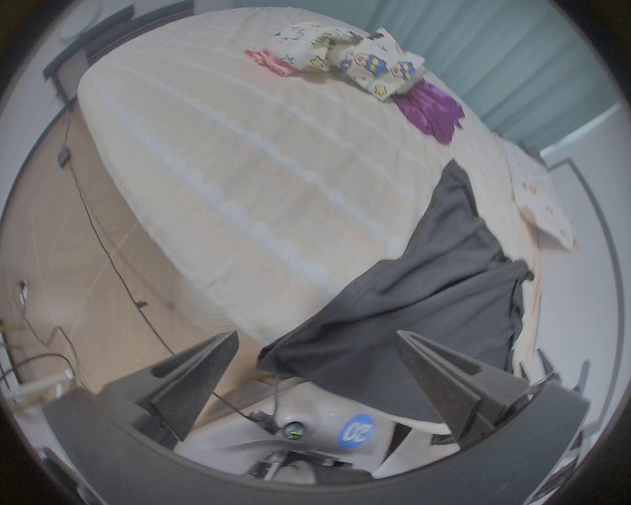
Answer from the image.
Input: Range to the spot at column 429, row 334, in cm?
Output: 16.2 cm
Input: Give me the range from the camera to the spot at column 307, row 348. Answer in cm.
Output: 13.3 cm
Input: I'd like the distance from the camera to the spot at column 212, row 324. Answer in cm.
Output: 46.1 cm
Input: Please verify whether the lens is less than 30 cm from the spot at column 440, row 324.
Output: yes
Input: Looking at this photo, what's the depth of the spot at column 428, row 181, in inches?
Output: 8.5 in
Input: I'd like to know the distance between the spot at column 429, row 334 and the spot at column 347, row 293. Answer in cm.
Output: 12.1 cm
